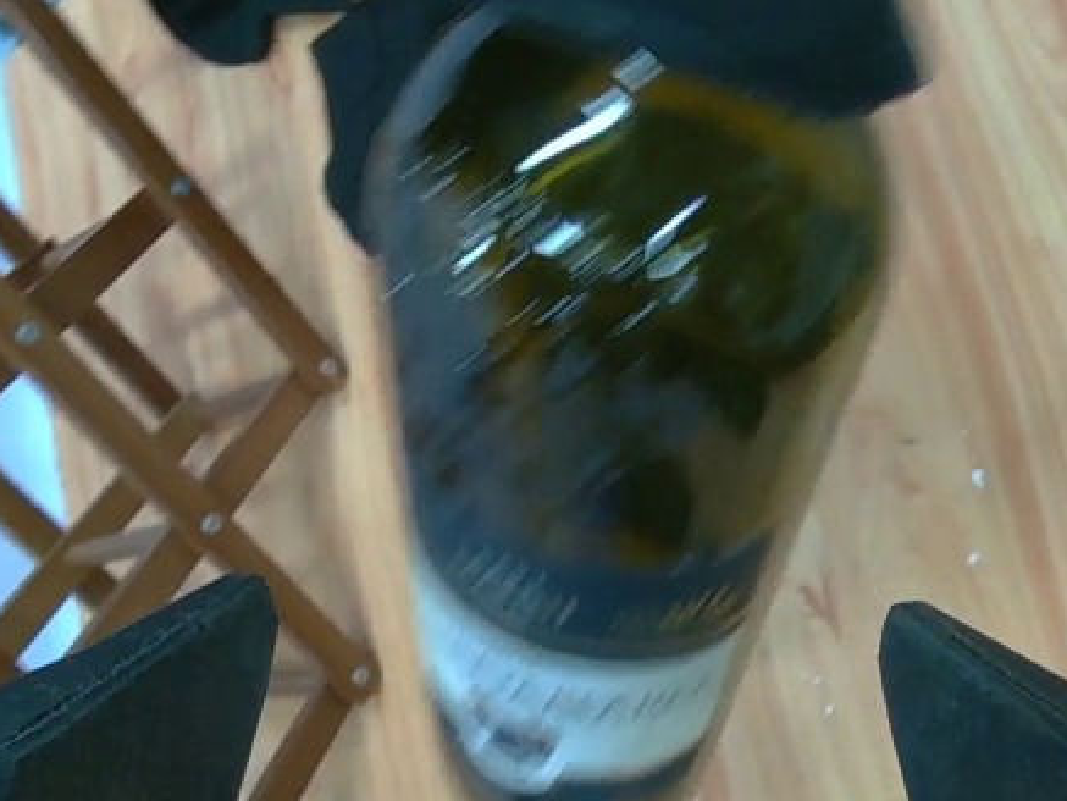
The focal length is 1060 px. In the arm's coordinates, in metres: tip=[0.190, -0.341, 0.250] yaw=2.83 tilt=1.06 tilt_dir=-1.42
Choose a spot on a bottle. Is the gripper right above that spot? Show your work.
Bottle: pixel (628, 223)
Spot straight below the gripper: (632, 604)
Error right in the image ~ 0.021 m
Error up in the image ~ 0.048 m
Image right, in the arm's axes = (cos(yaw), sin(yaw)) = (cos(2.83), sin(2.83)) = (-0.952, 0.307)
Image up, in the arm's axes = (-sin(yaw), cos(yaw)) = (-0.307, -0.952)
Move = error right * image right + error up * image up = 0.021 * (-0.952, 0.307) + 0.048 * (-0.307, -0.952) = (-0.035, -0.039) m
Goal = tip + move = (0.190, -0.341) + (-0.035, -0.039) = (0.155, -0.380) m
Length of the move = sqrt((-0.035)**2 + (-0.039)**2) = 0.052 m
Lined up (within 0.02 m)? 0.052 >= 0.02, so no
